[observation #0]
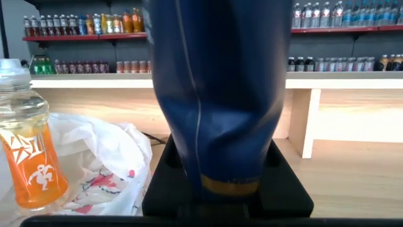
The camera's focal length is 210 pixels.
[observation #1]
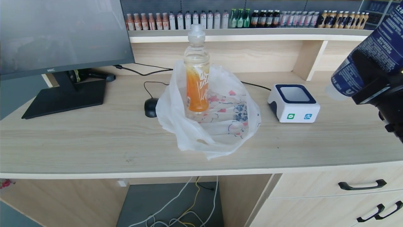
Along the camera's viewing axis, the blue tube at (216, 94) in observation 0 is 4.9 cm out.
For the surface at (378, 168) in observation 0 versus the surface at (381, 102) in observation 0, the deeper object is the surface at (381, 102) in observation 0.
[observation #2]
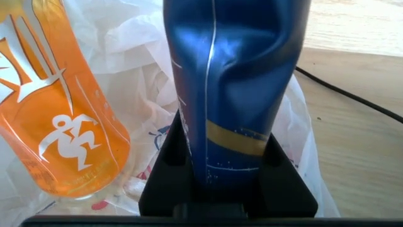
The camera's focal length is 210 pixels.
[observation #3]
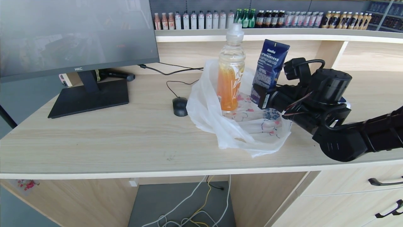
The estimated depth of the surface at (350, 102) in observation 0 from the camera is 48.2 cm.
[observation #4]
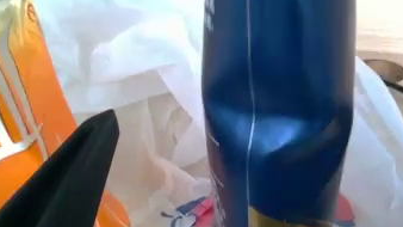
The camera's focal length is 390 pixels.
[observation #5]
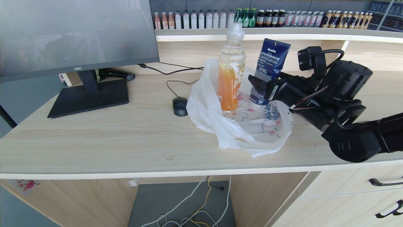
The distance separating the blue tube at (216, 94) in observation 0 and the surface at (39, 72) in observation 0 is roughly 201.0 cm.
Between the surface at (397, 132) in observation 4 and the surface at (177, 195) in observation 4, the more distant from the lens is the surface at (177, 195) in observation 4.
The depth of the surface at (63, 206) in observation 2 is 15.2 cm.
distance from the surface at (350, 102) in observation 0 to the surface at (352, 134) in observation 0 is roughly 8.2 cm
